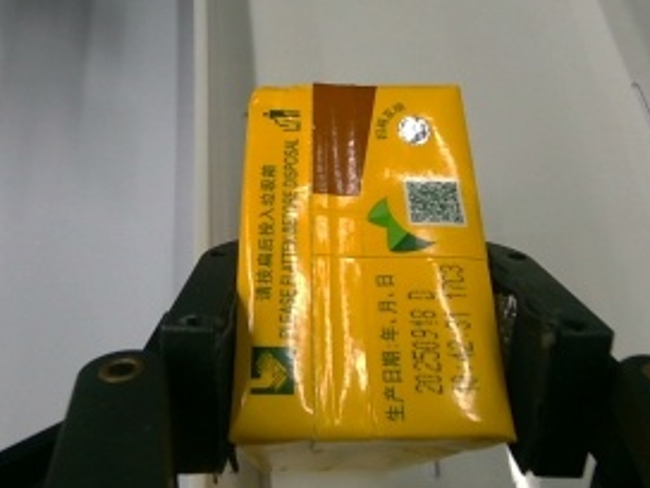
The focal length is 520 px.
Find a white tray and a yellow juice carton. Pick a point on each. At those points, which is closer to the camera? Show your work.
White tray: pixel (636, 151), depth ≈ 21.8 cm
Yellow juice carton: pixel (369, 381), depth ≈ 7.4 cm
Compare the depths: 7.4 < 21.8
Answer: yellow juice carton
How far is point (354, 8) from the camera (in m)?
0.26
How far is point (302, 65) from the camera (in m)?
0.24
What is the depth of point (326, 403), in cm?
7.3
